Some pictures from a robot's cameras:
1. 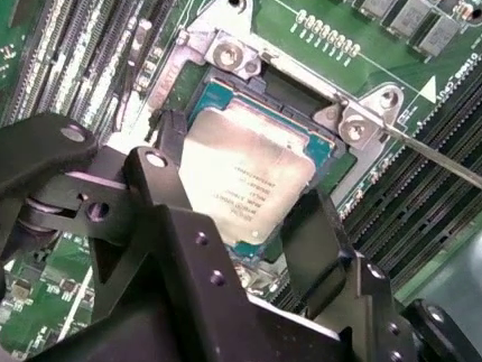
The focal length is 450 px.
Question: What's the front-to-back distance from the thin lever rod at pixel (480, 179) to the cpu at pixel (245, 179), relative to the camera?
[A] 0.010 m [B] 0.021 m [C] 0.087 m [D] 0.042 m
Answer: D

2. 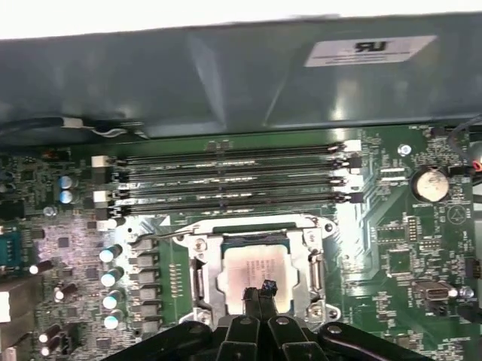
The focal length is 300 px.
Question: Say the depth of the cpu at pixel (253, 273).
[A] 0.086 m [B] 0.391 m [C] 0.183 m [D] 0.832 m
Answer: C

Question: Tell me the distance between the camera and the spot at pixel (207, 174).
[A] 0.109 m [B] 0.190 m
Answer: B

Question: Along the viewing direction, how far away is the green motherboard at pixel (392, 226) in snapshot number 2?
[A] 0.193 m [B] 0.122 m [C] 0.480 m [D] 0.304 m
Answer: A

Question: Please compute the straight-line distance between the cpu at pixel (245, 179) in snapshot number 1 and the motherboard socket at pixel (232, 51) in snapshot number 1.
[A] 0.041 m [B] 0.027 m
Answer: A

